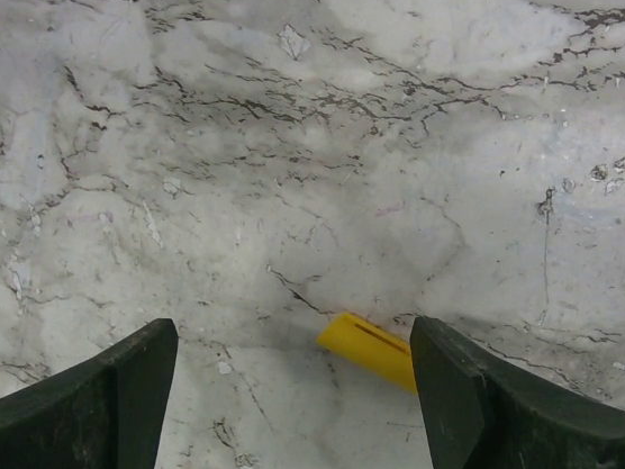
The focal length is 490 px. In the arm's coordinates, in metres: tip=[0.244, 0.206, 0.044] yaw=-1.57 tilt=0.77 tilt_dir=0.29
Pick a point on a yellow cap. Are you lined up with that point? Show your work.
Yellow cap: pixel (368, 349)
Spot straight below the gripper: (320, 305)
Gap right in the picture ≈ 0.018 m
Gap up in the picture ≈ -0.014 m
Picture right, in the arm's axes = (cos(yaw), sin(yaw)) = (cos(-1.57), sin(-1.57)) = (0.001, -1.000)
Picture up, in the arm's axes = (-sin(yaw), cos(yaw)) = (1.000, 0.001)
Move = gap right · picture right + gap up · picture up = 0.018 · (0.001, -1.000) + (-0.014) · (1.000, 0.001) = (-0.014, -0.018) m
Goal = tip + move = (0.244, 0.206) + (-0.014, -0.018) = (0.230, 0.188) m
Length of the move = √((-0.014)² + (-0.018)²) = 0.023 m
Lined up (within 0.02 m)? 0.023 ≥ 0.02, so no
